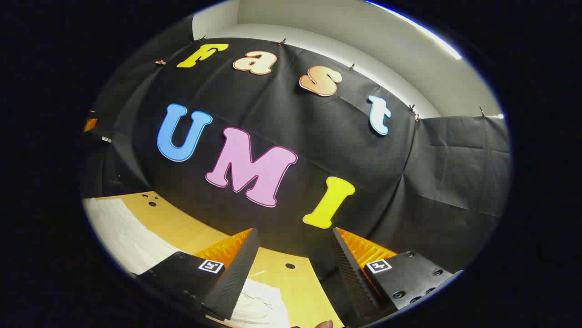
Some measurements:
Q1. What depth would a depth sensor at the camera report for the point at (341, 171)? Roughly is fine.
A1. 690 mm

Q2. What's the camera's distance to the point at (255, 113)? Roughly is fine.
A2. 631 mm

Q3. The point at (235, 240): less than 200 mm from camera?
A3. Yep

Q4. From the point at (212, 164), how far is the point at (255, 113)? Roughly is fine.
A4. 348 mm

Q5. The point at (212, 164) — depth? Roughly is fine.
A5. 630 mm

Q6. How far is the point at (235, 240) to the point at (283, 171)? Roughly is fine.
A6. 547 mm

Q7. Guess how far the point at (316, 106) is from the lens. Roughly is fine.
A7. 643 mm

